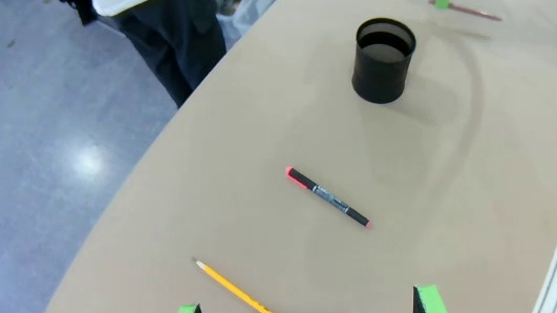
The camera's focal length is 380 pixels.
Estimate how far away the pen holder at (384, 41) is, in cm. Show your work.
Real span ≈ 7.3 cm
Opposite edges: (355, 55), (408, 66)
Span in the image = √((408 - 355)² + (66 - 55)²) = 54 px
Depth = focal length · real span / span in the image = 380 · 7.3 / 54 = 51.4 cm
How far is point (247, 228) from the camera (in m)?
0.506
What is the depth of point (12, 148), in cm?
173.8
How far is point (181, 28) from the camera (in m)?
0.937
